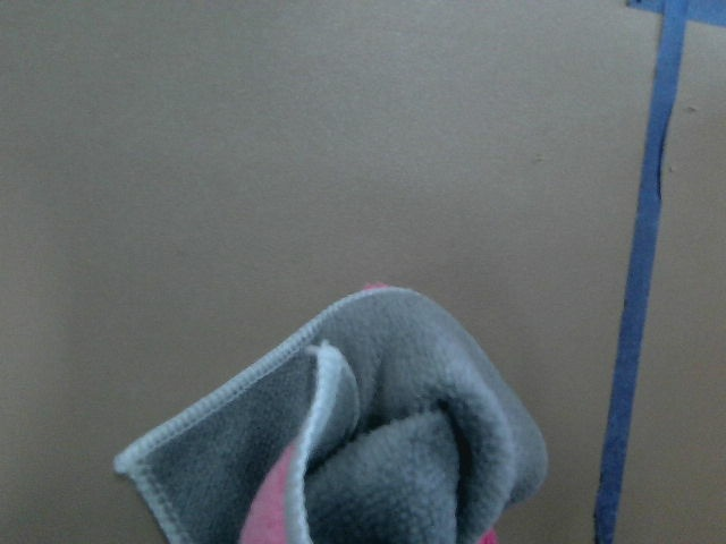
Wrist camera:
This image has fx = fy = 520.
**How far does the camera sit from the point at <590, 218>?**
Around 19.1cm.

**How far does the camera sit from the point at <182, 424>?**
Around 16.4cm.

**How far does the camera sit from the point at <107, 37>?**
Around 16.5cm.

